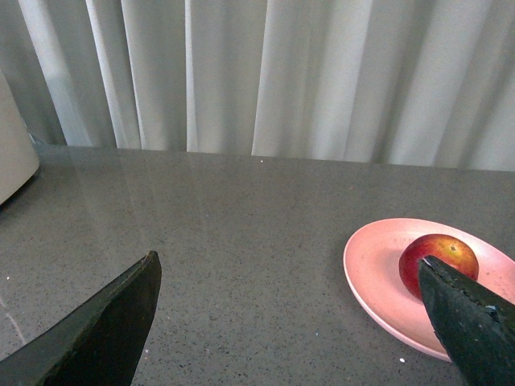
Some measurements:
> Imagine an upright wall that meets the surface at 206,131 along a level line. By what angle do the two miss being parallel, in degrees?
11 degrees
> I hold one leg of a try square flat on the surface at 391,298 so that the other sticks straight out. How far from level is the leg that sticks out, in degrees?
87 degrees
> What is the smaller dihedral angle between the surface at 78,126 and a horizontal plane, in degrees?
82 degrees
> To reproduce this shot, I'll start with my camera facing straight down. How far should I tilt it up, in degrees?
59 degrees
